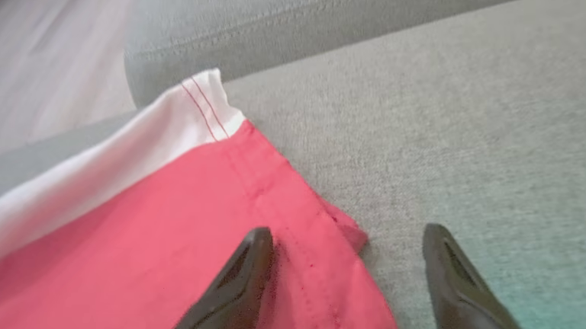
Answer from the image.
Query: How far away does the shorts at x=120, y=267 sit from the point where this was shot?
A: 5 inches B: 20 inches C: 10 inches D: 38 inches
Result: A
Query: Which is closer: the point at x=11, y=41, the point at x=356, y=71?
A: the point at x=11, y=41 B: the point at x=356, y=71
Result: B
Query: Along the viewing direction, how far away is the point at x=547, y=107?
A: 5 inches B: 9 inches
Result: A
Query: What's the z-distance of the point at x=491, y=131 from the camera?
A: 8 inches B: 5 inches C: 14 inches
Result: B
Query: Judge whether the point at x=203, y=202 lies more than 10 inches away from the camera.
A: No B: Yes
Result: A
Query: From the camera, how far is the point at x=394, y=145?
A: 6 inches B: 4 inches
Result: A
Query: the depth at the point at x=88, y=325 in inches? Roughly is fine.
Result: 5 inches
